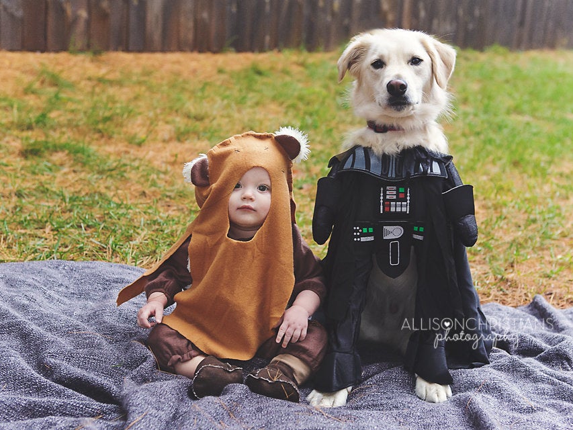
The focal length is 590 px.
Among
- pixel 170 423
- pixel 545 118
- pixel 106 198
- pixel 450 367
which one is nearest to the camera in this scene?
pixel 170 423

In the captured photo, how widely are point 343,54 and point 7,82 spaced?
14.1 feet

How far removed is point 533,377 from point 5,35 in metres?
5.74

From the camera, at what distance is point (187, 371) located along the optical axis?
87.8 inches

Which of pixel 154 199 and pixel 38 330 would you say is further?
pixel 154 199

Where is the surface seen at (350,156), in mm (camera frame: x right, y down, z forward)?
(249, -229, 2317)

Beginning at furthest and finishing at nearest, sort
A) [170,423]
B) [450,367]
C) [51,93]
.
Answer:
[51,93], [450,367], [170,423]

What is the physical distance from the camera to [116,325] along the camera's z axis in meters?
2.62

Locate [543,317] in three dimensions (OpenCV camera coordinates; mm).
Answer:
(1367, 546, 3138)

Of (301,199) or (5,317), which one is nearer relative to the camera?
(5,317)

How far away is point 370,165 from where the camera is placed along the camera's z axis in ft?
7.42

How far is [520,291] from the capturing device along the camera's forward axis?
3.53 metres

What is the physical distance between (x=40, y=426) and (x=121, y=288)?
3.88 feet

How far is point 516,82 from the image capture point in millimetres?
8306

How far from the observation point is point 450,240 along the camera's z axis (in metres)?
2.28

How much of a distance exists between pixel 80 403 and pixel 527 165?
15.5ft

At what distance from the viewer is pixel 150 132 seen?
528cm

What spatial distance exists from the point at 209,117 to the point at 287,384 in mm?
4001

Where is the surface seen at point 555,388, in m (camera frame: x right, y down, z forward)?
(1.07, 0.69, 2.33)

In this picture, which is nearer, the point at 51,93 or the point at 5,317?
the point at 5,317

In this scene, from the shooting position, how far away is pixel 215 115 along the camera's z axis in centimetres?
578

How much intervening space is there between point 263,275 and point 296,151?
51cm

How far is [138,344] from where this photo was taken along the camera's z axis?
8.05 feet
